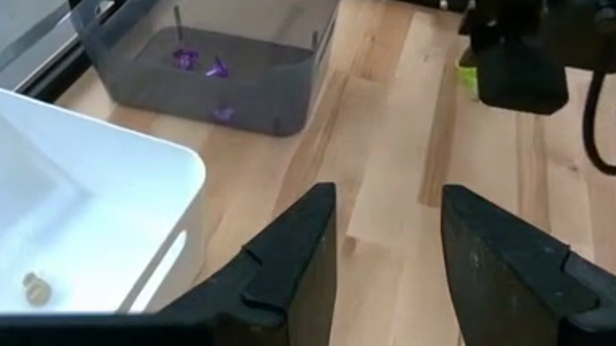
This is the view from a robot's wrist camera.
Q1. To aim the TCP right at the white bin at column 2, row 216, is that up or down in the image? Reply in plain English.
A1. Down from the camera's view.

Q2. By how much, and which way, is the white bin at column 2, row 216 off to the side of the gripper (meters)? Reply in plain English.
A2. Roughly 0.242 meters left.

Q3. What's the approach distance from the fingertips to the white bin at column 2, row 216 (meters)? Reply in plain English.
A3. I'd say 0.208 meters.

